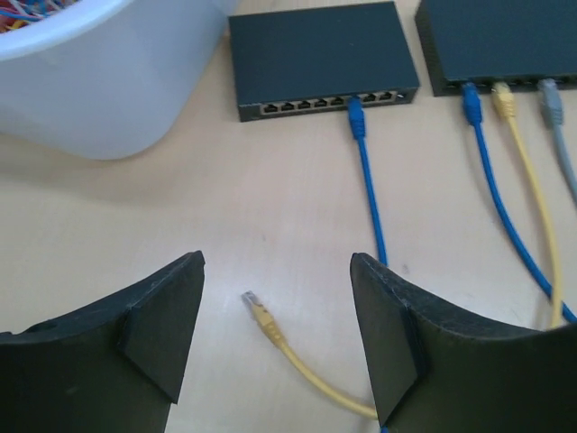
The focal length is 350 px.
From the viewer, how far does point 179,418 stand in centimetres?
23.4

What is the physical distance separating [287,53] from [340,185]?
0.421 ft

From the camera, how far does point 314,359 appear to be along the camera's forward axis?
0.812ft

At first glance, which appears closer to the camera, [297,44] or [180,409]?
[180,409]

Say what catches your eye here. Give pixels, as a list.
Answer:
- blue cable (365, 181)
- small clear-tipped yellow plug (257, 308)

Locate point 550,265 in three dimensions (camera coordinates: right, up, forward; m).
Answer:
(0.202, -0.034, 0.272)

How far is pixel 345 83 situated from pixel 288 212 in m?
0.123

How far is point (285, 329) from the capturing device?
0.254 meters

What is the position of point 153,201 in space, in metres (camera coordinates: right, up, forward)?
(-0.112, 0.016, 0.287)

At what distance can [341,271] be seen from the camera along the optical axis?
0.269 m

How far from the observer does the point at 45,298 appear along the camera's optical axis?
0.260m

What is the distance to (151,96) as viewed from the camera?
257 mm

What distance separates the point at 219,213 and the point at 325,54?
0.554 feet

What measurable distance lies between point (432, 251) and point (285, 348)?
5.32 inches

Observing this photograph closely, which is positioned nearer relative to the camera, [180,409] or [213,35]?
[180,409]

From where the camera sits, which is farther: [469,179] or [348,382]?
[469,179]

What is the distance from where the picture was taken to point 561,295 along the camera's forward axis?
25.8 cm

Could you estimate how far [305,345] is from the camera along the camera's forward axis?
0.251m
